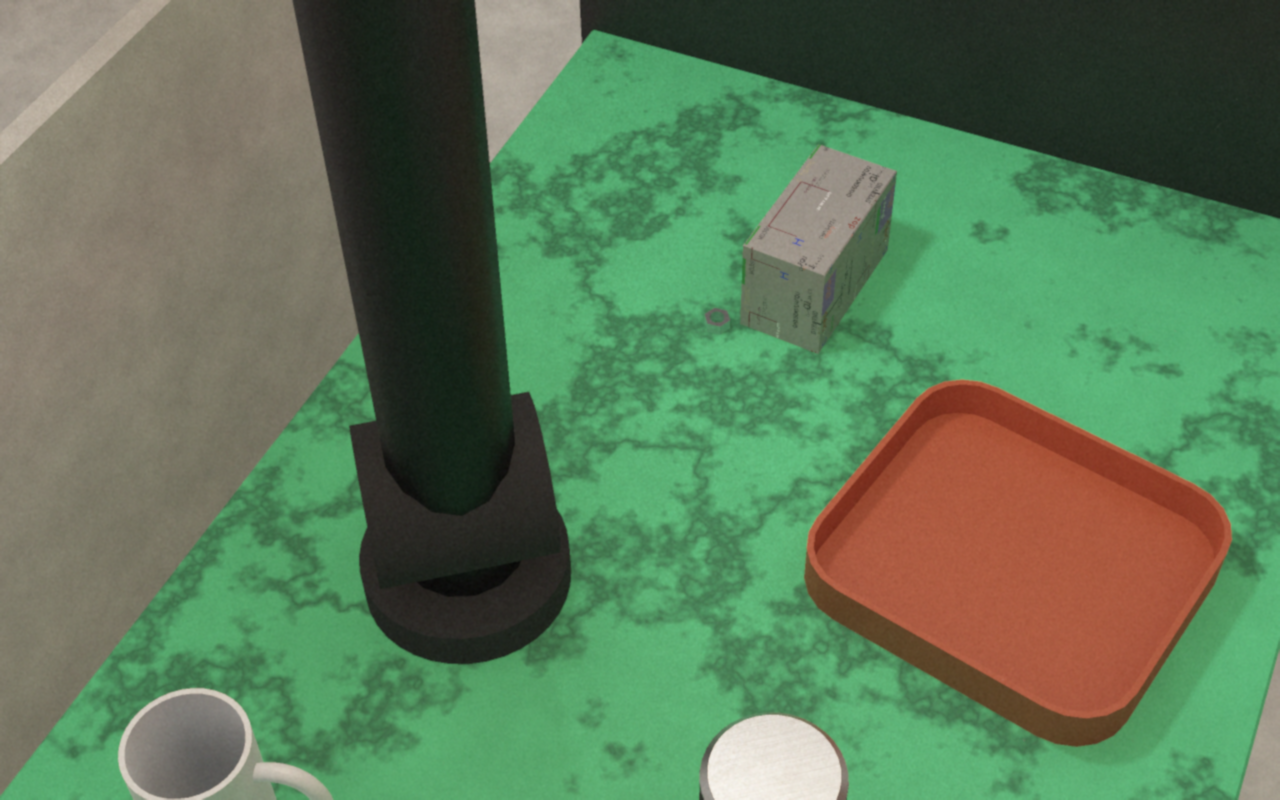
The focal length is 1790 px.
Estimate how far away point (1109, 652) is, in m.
1.056
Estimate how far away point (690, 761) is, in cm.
101.6
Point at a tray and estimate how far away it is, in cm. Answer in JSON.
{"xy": [1018, 559], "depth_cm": 110.1}
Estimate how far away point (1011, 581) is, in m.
1.090
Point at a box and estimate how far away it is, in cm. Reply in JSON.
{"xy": [817, 248], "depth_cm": 117.8}
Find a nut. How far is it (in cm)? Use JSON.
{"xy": [717, 316], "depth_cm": 124.0}
